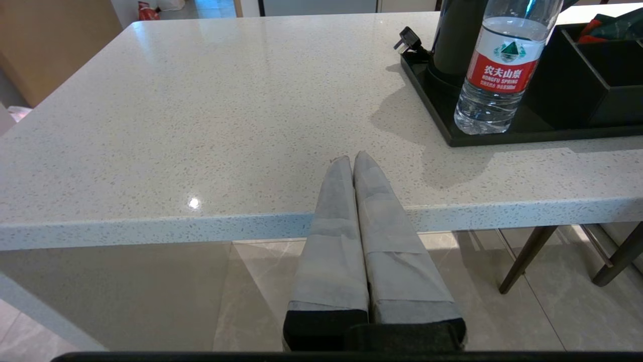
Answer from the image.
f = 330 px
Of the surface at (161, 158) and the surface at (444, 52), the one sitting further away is the surface at (444, 52).
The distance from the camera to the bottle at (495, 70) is 0.309 m.
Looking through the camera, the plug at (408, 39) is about 0.475 m away.
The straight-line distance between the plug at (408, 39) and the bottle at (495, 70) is 0.199 m.
